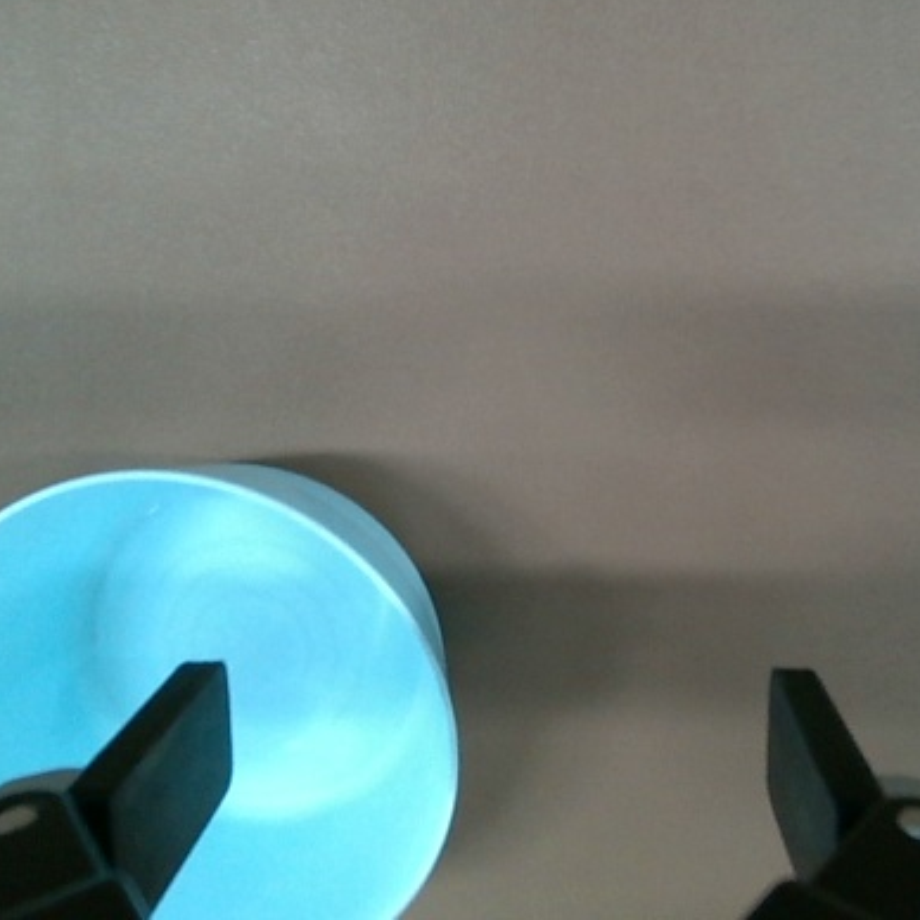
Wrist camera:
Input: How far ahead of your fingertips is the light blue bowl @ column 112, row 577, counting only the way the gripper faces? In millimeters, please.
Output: Roughly 65 millimeters ahead of the tips.
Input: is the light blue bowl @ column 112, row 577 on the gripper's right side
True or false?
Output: False.
